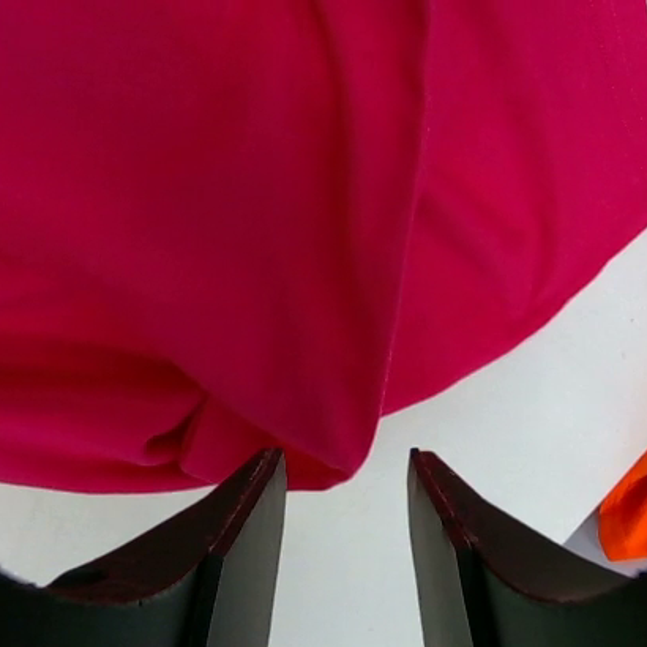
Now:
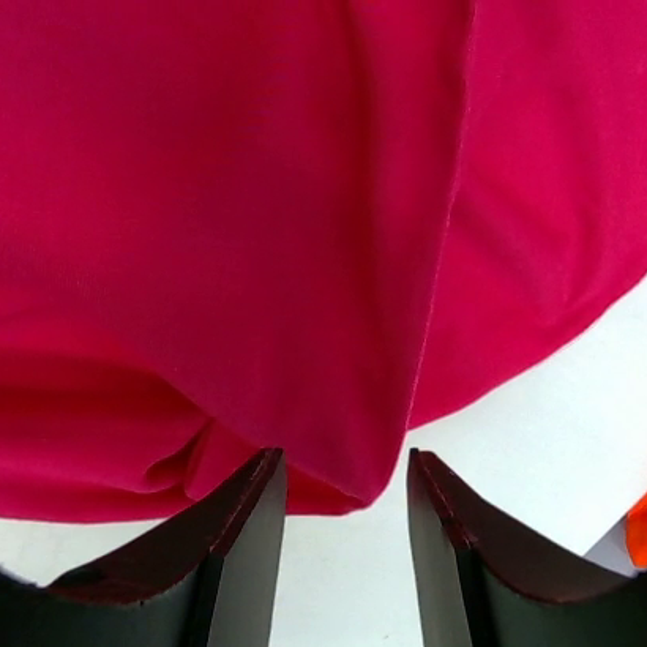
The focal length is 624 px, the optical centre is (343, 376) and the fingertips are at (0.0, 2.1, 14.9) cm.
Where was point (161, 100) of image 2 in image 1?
[161, 106]
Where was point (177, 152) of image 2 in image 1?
[174, 152]
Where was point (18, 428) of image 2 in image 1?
[27, 402]
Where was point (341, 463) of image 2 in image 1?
[323, 438]
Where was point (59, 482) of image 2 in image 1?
[65, 453]
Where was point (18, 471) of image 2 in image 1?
[27, 442]
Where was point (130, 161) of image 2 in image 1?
[132, 160]
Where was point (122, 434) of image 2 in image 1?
[123, 409]
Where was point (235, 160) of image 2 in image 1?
[225, 160]
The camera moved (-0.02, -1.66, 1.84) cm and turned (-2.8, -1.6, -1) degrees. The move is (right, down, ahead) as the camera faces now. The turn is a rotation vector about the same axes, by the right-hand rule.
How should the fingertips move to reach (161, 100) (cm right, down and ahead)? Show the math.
Same point in image 1: (161, 106)
Lens distortion: small
Corrected for the turn = (161, 106) rotated by (2.8, 1.6, 1) degrees = (181, 68)
Shift in y = 68 - 100 = -32 px
Pixels from centre = 68 - 376 = -308 px
Depth = (focal length * move down - pixels from centre * move ahead) / shift = (624 * (-1.66) - (-308) * 1.84) / (-32) = (-1035.84 - (-566.72)) / (-32) = -469.12 / (-32) = 14.7 cm
Right of the camera = (x - centre x) * depth / focal length = (161 - 343) * 14.7 / 624 = -4.3 cm
Down from the camera = (y - centre y) * depth / focal length = (100 - 376) * 14.7 / 624 = -6.5 cm
From the fingertips = (right, down, depth) - fingertips = (-4.3, -6.5, 14.7) - (0.0, 2.1, 14.9) = (-4.3, -8.6, -0.2) cm
Between the fingers? no
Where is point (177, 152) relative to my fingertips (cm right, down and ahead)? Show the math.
Same point in image 1: (174, 152)
Lens distortion: small
Corrected for the turn = (174, 152) rotated by (2.8, 1.6, 1) degrees = (194, 116)
Shift in y = 116 - 152 = -36 px
Pixels from centre = 116 - 376 = -260 px
Depth = (focal length * move down - pixels from centre * move ahead) / shift = (624 * (-1.66) - (-260) * 1.84) / (-36) = (-1035.84 - (-478.4)) / (-36) = -557.44 / (-36) = 15.5 cm
Right of the camera = (x - centre x) * depth / focal length = (177 - 343) * 15.5 / 624 = -4.1 cm
Down from the camera = (y - centre y) * depth / focal length = (152 - 376) * 15.5 / 624 = -5.6 cm
From the fingertips = (right, down, depth) - fingertips = (-4.1, -5.6, 15.5) - (0.0, 2.1, 14.9) = (-4.1, -7.7, 0.6) cm
Between the fingers? no
